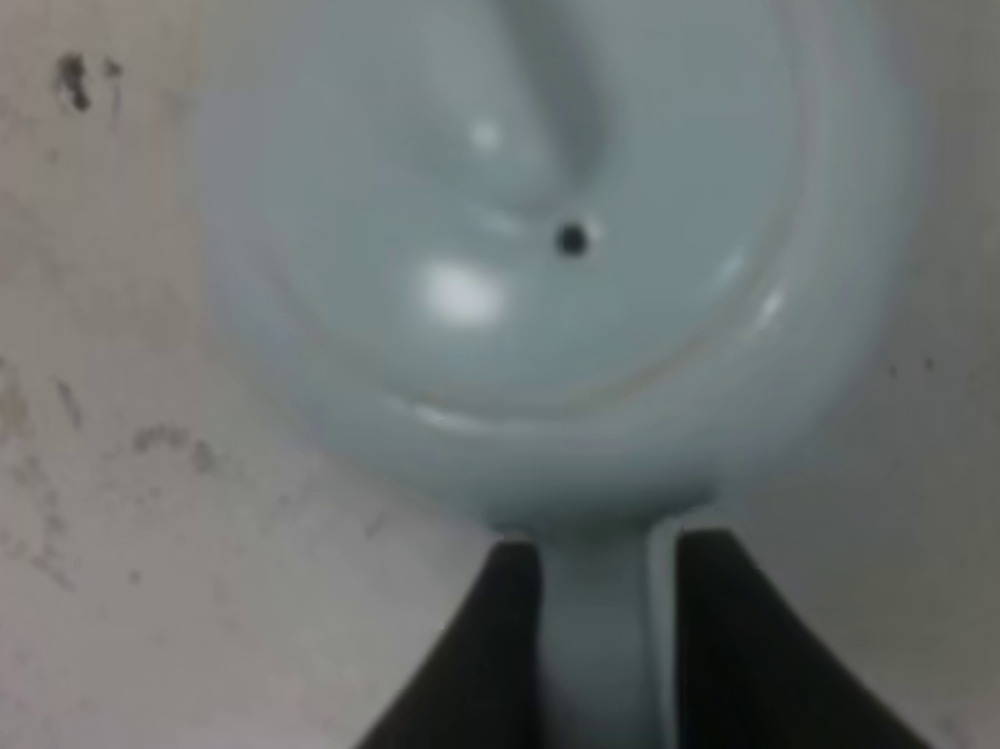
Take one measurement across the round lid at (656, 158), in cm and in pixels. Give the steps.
Actual size ≈ 10.3 cm
Edges: (203, 158), (903, 158)
Size in pixels = 903 - 203 = 700 px
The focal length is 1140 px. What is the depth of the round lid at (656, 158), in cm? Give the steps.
Depth = focal length · actual size / size in pixels = 1140 · 10.3 / 700 = 16.8 cm
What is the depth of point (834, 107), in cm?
16.0
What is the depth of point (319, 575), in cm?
17.1
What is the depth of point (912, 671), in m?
0.160
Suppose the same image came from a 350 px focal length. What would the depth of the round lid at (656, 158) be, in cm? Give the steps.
Depth = focal length · actual size / size in pixels = 350 · 10.3 / 700 = 5.2 cm
